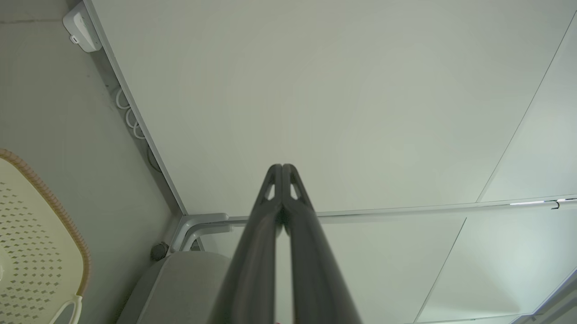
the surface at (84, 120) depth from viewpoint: 21.7 inches
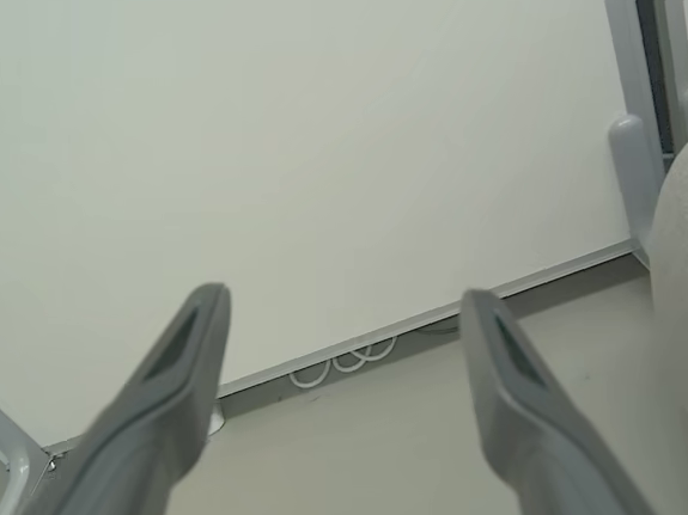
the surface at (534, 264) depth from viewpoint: 29.6 inches
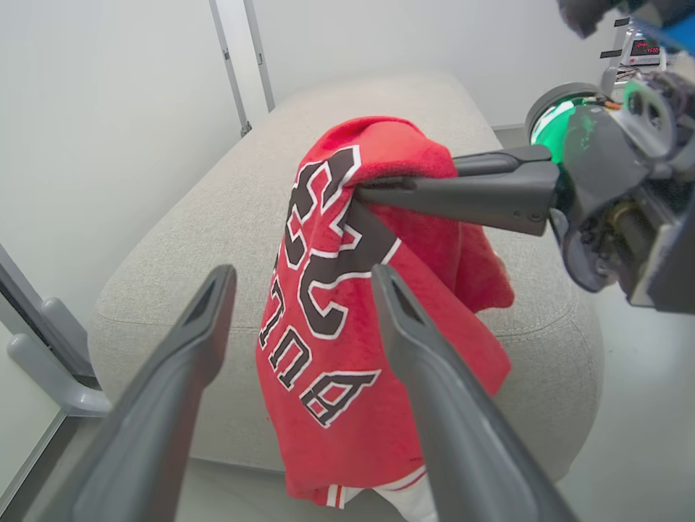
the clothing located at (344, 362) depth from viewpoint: 7.4 inches
